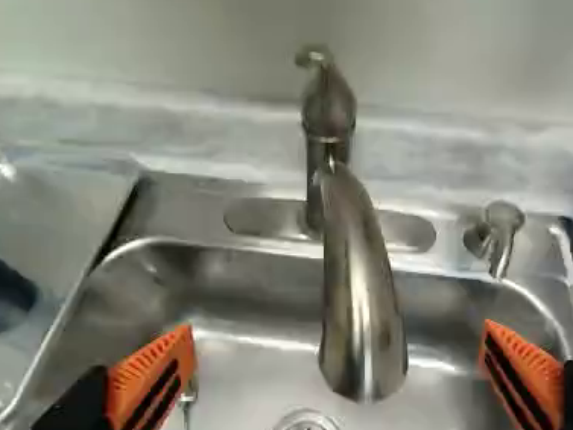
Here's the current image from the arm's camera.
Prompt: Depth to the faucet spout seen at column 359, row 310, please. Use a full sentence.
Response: Measured from the camera, the faucet spout seen at column 359, row 310 is 18cm away.

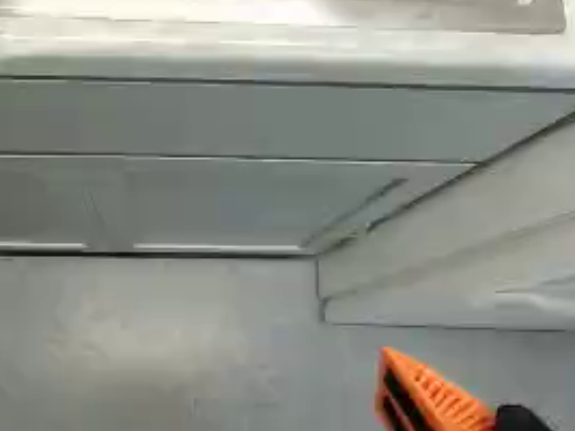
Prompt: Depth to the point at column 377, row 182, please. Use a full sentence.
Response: Measured from the camera, the point at column 377, row 182 is 68cm away.

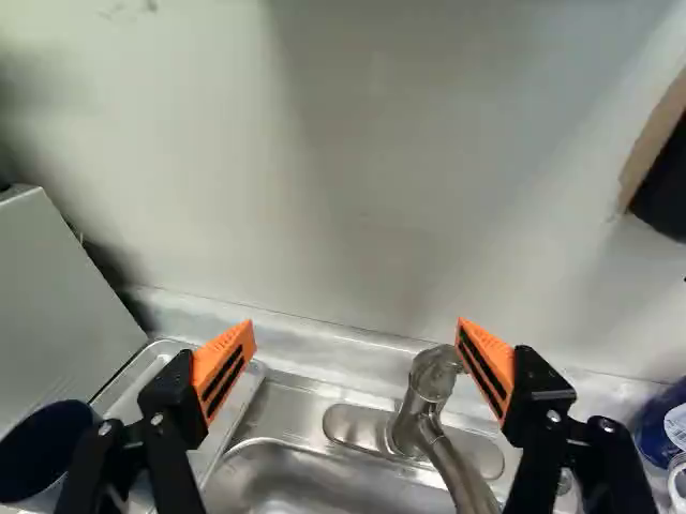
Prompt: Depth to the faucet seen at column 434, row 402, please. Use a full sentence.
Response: Measured from the camera, the faucet seen at column 434, row 402 is 27cm away.

